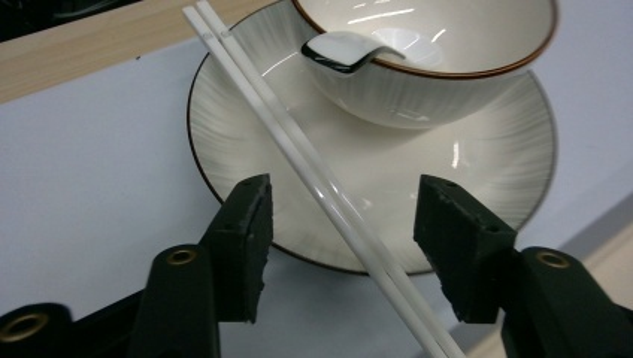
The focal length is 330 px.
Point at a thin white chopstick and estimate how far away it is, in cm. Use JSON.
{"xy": [366, 243], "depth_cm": 12.1}
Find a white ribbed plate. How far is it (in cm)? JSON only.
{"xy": [491, 151], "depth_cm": 17.1}
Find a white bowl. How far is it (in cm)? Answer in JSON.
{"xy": [469, 41], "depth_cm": 16.2}
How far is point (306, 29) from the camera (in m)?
0.125
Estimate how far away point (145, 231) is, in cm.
16.2
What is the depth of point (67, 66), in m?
0.224
